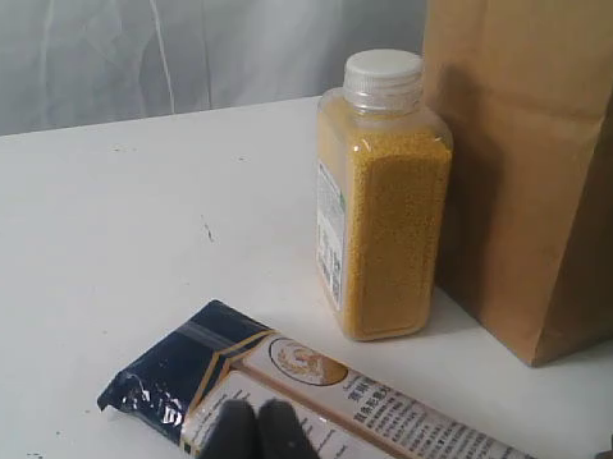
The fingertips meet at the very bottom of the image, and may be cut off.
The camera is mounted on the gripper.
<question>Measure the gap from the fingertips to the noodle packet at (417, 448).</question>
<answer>I estimate 18.0 cm.</answer>
